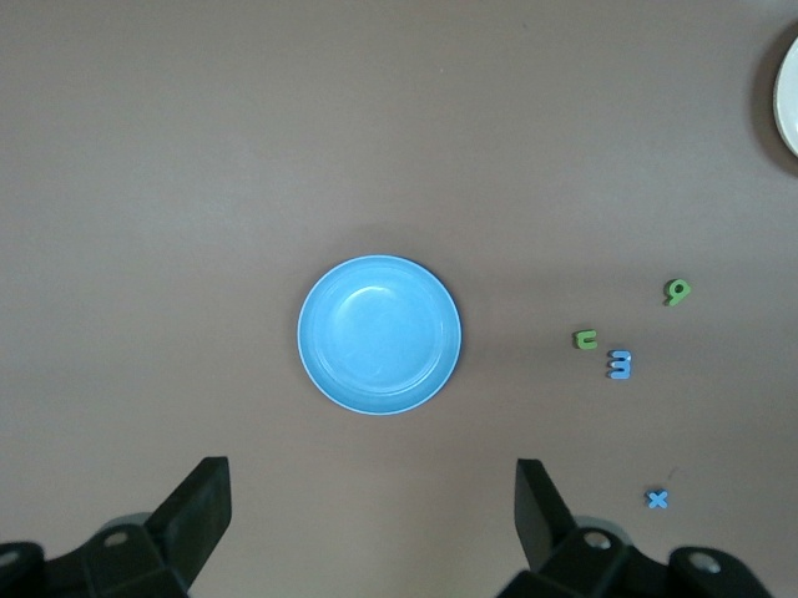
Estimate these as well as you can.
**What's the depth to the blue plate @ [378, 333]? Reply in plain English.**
It's roughly 0.610 m from the lens.

